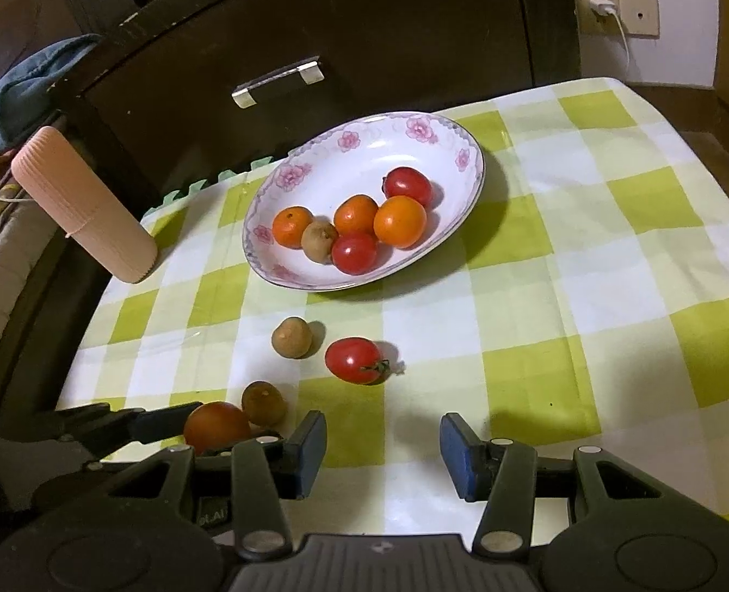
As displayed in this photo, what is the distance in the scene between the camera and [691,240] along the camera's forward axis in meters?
0.190

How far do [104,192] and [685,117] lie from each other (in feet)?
3.317

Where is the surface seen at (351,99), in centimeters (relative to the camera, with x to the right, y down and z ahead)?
(-1.4, -18.7, 35.4)

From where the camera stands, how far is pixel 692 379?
15.3 centimetres

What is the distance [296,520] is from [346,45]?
36.2 cm

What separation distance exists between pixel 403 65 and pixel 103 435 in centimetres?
36.0

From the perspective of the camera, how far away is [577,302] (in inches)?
8.08

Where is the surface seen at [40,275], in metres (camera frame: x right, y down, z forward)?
(-0.365, -0.031, 0.348)

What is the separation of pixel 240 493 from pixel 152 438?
170 millimetres

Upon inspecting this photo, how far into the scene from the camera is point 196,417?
20.4 cm

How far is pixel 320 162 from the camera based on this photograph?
33.9 centimetres

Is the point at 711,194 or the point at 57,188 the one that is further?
the point at 57,188

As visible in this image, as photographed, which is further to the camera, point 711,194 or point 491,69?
point 491,69

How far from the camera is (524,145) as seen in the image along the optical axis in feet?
0.940

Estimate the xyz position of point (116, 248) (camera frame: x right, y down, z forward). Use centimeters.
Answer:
(-24.0, -5.0, 33.8)

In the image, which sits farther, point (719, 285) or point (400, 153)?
point (400, 153)

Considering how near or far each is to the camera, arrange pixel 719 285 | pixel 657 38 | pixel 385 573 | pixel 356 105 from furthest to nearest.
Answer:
pixel 657 38 > pixel 356 105 > pixel 719 285 > pixel 385 573

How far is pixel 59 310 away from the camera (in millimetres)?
364

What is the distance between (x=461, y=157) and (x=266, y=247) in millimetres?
156

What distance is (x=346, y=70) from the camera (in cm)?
33.0

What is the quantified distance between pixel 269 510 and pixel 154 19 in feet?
1.349

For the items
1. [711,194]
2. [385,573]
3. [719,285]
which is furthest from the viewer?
[711,194]

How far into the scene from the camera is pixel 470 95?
1.106 feet
